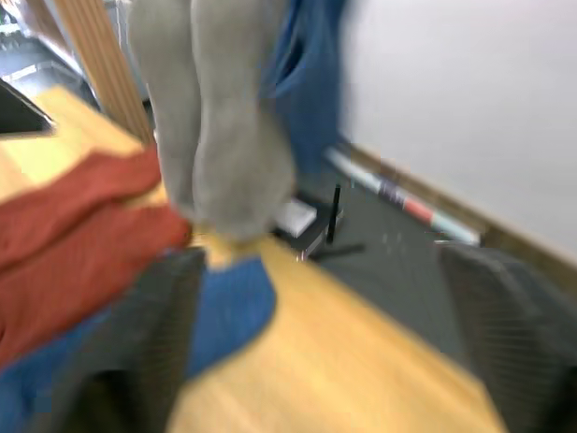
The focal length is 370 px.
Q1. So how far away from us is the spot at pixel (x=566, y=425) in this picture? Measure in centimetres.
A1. 6.1 cm

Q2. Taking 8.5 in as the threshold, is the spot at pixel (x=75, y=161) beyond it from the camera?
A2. yes

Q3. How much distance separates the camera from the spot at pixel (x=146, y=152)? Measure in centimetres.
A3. 35.5 cm

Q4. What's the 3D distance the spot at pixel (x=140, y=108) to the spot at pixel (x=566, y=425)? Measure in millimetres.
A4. 525 mm

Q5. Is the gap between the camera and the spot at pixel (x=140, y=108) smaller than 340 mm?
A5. no

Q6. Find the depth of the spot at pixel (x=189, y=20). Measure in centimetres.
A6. 20.2 cm

